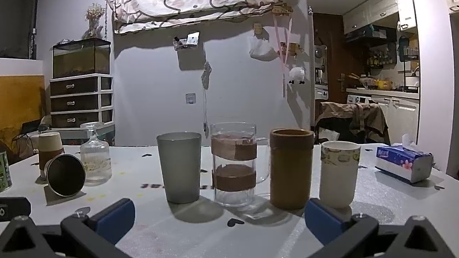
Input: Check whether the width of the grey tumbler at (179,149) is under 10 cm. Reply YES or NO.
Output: YES
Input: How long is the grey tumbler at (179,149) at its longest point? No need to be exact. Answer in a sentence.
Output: Measured end to end, the grey tumbler at (179,149) is approximately 12 cm.
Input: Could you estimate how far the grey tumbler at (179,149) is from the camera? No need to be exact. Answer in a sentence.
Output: The photo places the grey tumbler at (179,149) at a depth of 41 cm.
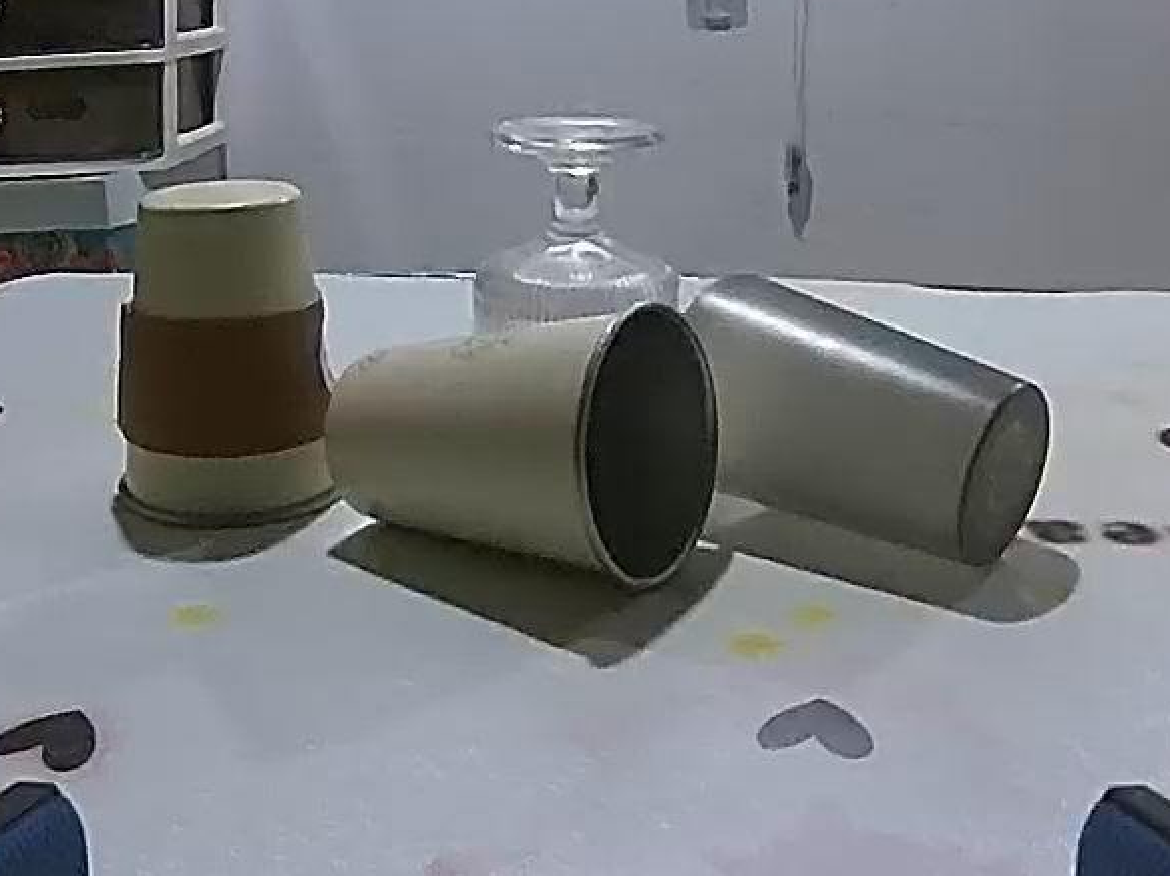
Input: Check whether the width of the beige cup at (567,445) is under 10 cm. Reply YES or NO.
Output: YES
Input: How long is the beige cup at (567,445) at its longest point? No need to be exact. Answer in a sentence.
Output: Measured end to end, the beige cup at (567,445) is approximately 11 cm.
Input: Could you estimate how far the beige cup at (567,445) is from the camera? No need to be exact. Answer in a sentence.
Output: The photo places the beige cup at (567,445) at a depth of 40 cm.
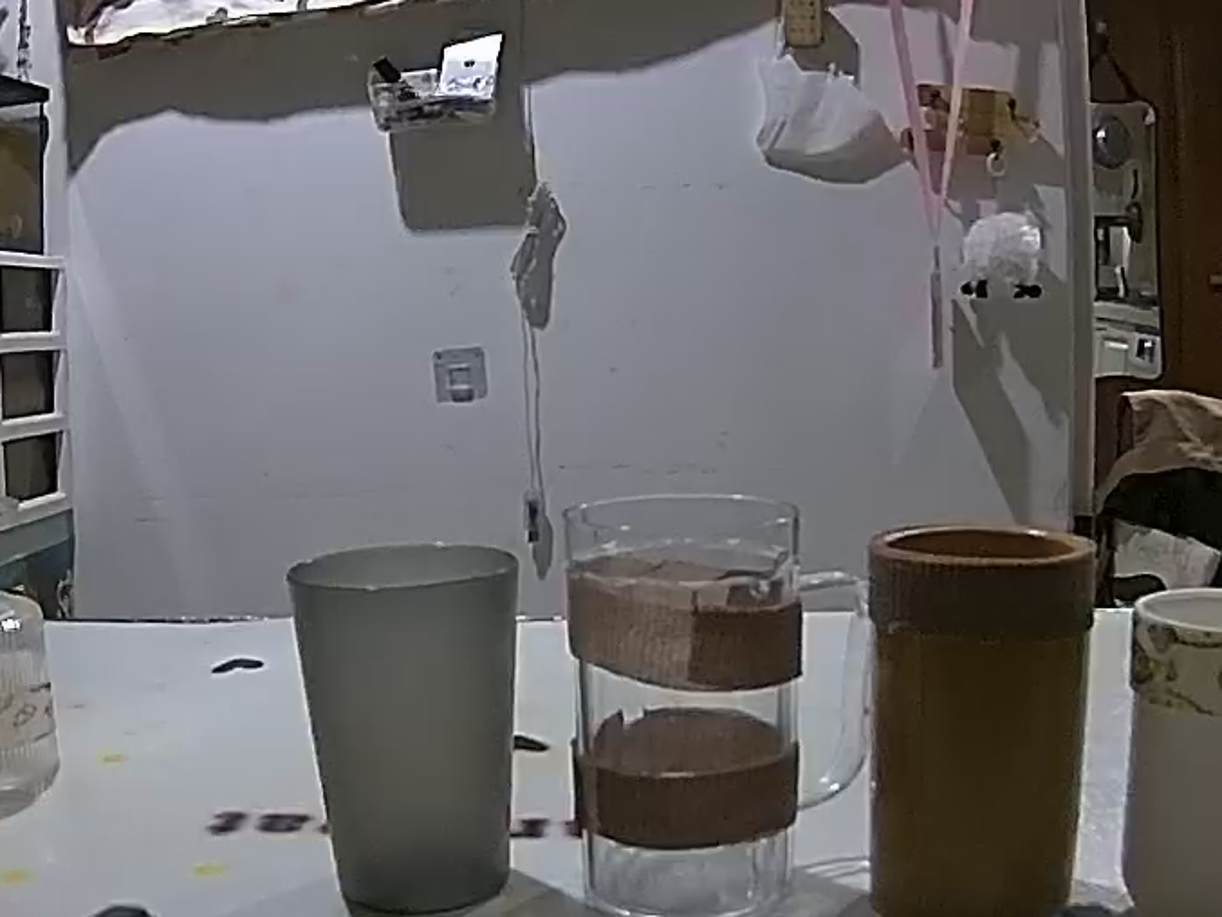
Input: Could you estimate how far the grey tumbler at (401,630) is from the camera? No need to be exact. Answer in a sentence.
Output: The photo places the grey tumbler at (401,630) at a depth of 41 cm.
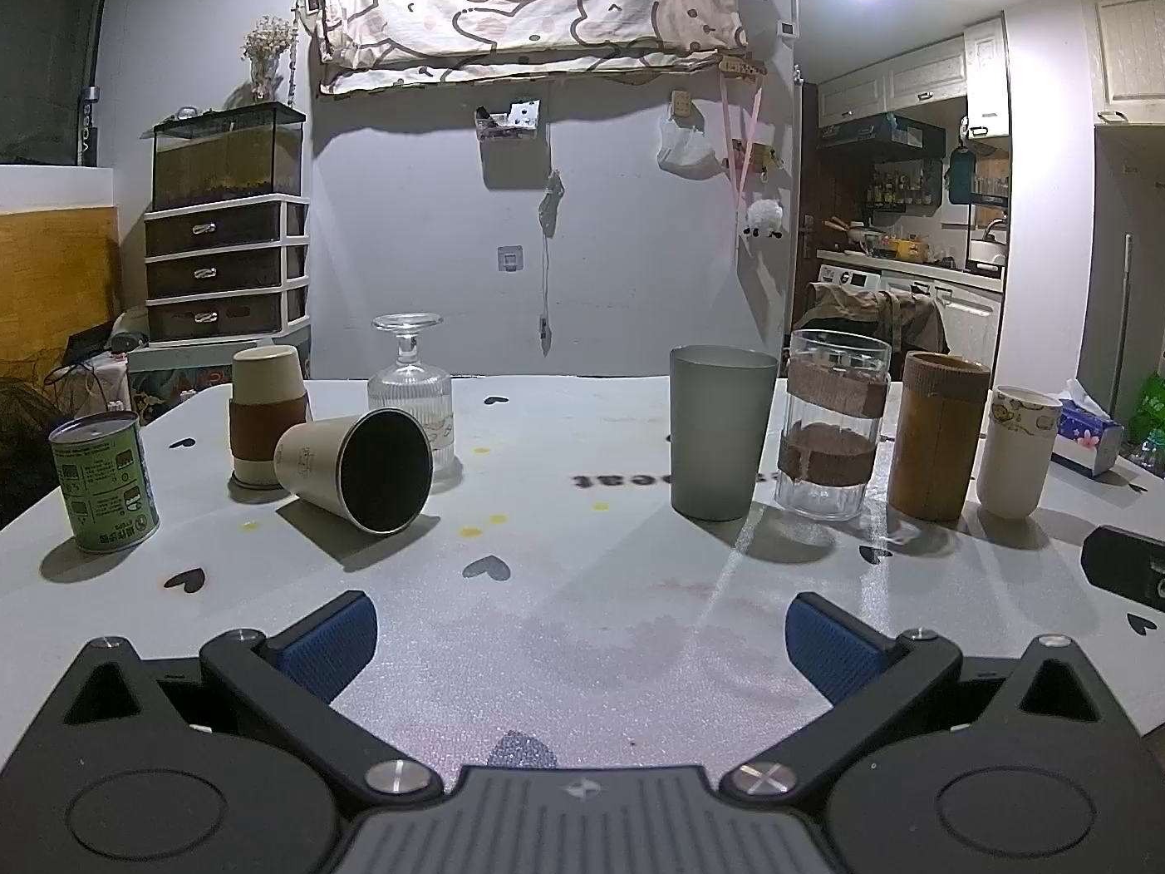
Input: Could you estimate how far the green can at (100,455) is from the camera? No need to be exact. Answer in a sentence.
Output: The photo places the green can at (100,455) at a depth of 32 cm.
